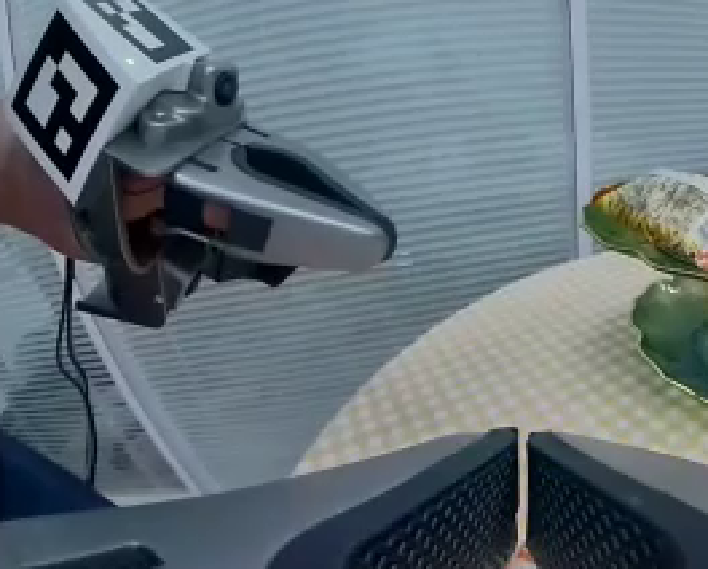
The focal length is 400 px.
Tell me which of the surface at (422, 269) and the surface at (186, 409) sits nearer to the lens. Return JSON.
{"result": "surface at (422, 269)"}
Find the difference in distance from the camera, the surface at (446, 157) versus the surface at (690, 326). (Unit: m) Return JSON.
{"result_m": 0.390}
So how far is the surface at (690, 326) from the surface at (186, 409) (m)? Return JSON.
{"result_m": 1.078}
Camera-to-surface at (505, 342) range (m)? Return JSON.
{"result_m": 0.433}
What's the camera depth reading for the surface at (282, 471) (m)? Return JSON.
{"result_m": 1.119}
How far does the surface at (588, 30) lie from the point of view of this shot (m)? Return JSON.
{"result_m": 0.553}
